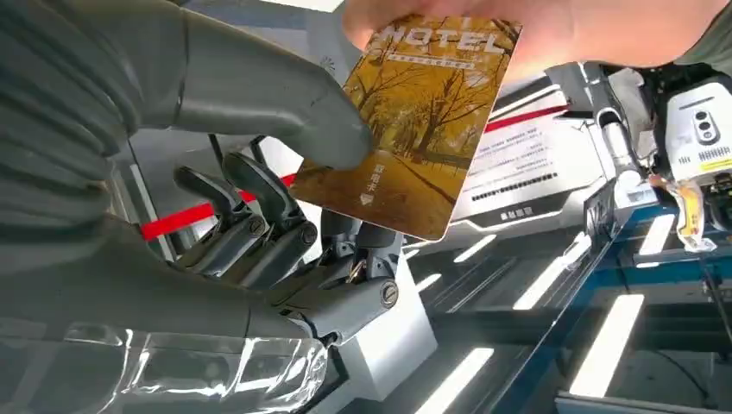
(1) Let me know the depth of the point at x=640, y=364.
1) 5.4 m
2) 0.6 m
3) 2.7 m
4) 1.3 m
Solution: 3
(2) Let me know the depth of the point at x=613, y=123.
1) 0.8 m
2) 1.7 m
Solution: 2
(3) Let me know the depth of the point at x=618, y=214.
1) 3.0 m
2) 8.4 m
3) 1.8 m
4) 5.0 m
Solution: 4
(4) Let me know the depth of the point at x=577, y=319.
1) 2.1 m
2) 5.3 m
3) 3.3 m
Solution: 3
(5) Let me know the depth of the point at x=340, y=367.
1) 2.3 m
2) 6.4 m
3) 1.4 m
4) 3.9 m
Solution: 4
